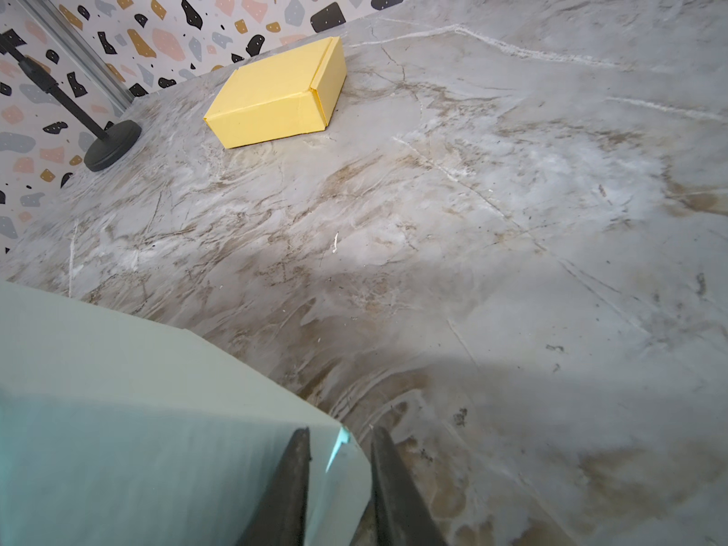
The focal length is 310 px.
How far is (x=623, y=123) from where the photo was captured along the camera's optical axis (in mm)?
221

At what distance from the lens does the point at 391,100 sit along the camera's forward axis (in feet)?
1.061

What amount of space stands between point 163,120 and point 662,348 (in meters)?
0.688

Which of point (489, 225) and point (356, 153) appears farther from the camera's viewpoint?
point (356, 153)

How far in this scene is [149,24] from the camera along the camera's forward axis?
1.778 feet

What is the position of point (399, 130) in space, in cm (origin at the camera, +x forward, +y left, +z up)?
(29.3, -3.2, 12.6)

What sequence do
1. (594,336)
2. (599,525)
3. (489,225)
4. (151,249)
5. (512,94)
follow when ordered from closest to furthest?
(599,525) → (594,336) → (489,225) → (512,94) → (151,249)

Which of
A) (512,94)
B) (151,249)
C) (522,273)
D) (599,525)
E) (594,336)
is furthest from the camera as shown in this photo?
(151,249)

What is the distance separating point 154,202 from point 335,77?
275 mm

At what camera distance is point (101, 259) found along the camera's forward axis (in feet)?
1.161

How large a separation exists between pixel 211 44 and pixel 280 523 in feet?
2.380

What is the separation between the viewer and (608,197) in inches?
7.77

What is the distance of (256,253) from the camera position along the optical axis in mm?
271

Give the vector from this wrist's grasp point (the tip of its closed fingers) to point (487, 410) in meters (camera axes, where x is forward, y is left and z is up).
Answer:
(0.065, -0.070, -0.015)

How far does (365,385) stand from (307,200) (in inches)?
6.69

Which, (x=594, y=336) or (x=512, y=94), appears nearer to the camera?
(x=594, y=336)

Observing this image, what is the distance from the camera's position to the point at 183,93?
1.833ft

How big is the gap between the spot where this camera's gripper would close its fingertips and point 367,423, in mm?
85

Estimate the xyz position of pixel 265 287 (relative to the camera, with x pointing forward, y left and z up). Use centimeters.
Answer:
(24.7, 8.2, -1.1)

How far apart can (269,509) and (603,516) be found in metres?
0.140

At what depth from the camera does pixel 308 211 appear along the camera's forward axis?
27.8 centimetres

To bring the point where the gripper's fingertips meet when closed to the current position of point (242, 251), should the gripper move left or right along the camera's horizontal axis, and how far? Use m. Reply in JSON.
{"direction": "left", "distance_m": 0.106}

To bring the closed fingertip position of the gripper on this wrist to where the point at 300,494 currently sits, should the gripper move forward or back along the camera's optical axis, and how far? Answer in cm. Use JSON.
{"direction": "back", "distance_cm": 2.4}

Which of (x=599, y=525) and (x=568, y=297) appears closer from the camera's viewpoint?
(x=599, y=525)

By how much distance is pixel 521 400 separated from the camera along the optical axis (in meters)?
0.158

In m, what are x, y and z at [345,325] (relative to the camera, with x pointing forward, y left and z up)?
(0.208, 0.014, -0.033)

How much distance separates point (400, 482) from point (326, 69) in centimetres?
35.5
